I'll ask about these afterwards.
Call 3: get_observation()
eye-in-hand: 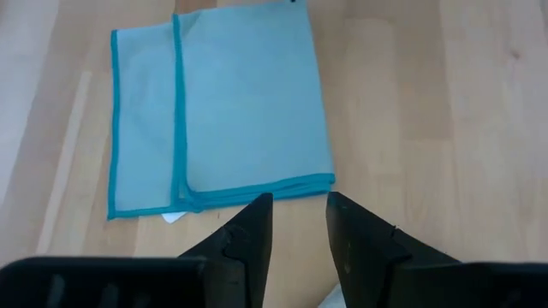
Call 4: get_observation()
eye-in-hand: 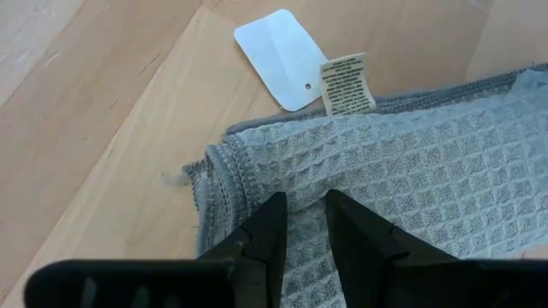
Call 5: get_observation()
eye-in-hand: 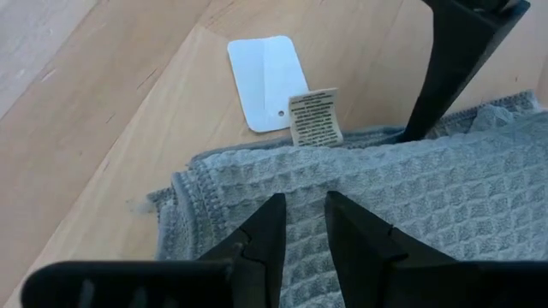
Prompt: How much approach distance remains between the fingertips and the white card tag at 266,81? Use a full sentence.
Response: Ignoring sideways offset, the white card tag at 266,81 is ahead of the fingertips along the tool axis by 5.0 cm.

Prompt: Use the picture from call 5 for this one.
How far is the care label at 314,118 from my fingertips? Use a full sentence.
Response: The care label at 314,118 is located 5.0 cm from the end effector's fingertips.

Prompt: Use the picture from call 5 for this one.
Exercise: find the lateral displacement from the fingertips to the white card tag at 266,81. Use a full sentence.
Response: Measured left/right from the fingertips, the white card tag at 266,81 sits 1.6 cm to the left.

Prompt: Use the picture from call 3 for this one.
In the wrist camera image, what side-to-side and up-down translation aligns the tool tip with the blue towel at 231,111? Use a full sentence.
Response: Along its own axes, the gripper should go toward the blue towel at 231,111 by 5.5 cm to the left and 0.4 cm up.

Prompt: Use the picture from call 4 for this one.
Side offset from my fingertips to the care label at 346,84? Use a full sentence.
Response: The side-to-side move that centers the gripper on the care label at 346,84 is 2.5 cm to the right.

